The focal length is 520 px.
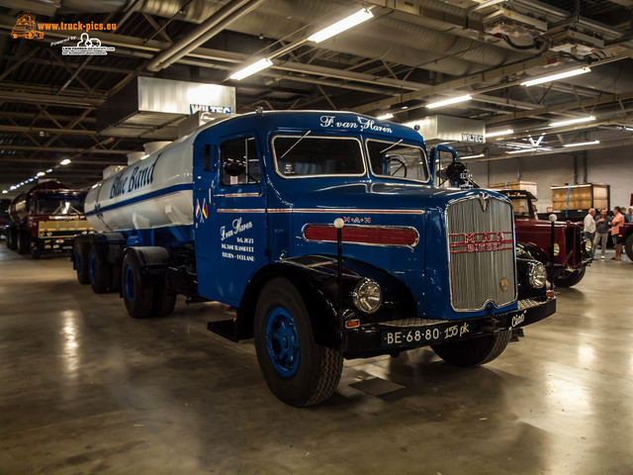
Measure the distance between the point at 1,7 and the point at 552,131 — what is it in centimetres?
1758

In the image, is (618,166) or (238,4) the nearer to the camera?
(238,4)

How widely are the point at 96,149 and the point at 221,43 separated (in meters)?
13.6

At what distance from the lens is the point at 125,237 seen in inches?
403

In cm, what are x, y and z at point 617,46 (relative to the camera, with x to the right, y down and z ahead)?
(554, -352, 964)

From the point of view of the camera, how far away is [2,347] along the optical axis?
627 cm

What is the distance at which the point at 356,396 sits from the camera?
14.6ft

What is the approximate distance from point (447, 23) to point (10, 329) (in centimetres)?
814

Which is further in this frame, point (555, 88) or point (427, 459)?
point (555, 88)

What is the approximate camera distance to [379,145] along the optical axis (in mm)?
5262

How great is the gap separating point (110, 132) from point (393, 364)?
10.1 meters

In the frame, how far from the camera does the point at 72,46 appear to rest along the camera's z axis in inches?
410

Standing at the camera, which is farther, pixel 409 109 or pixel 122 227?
pixel 409 109

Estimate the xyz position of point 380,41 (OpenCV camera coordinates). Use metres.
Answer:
(1.21, -3.73, 9.95)

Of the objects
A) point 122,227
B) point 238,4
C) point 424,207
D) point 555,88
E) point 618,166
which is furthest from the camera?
point 618,166

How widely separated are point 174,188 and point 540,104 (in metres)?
12.9

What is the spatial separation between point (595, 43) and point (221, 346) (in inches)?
327

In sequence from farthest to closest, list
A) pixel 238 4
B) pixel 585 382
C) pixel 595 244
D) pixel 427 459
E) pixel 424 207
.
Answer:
pixel 595 244
pixel 238 4
pixel 585 382
pixel 424 207
pixel 427 459

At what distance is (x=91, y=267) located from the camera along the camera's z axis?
10758 millimetres

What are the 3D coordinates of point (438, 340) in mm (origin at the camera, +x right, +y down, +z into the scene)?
(893, 756, 3832)

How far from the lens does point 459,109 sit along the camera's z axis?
18312mm

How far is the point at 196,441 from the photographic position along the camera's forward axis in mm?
3580

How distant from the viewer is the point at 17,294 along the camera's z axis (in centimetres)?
1058
